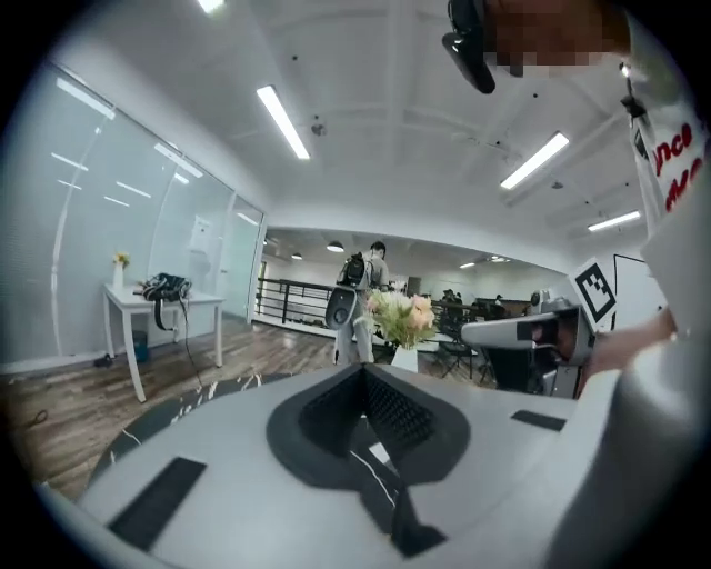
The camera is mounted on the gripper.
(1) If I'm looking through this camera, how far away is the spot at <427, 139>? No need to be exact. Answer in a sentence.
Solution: The z-distance from the camera to the spot at <427, 139> is 2.3 m.
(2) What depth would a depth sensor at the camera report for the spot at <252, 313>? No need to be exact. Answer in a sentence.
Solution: Along the camera's viewing axis, the spot at <252, 313> is 3.2 m out.
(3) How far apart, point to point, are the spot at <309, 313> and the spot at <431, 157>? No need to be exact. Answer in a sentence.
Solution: In the real scene, the spot at <309, 313> and the spot at <431, 157> are separated by 4.1 m, point to point.
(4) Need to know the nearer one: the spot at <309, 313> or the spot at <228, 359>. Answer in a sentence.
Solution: Of the spot at <309, 313> and the spot at <228, 359>, the one in front from the camera's view is the spot at <228, 359>.
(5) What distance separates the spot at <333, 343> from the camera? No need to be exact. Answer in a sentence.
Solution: The distance from the camera to the spot at <333, 343> is 2.9 m.
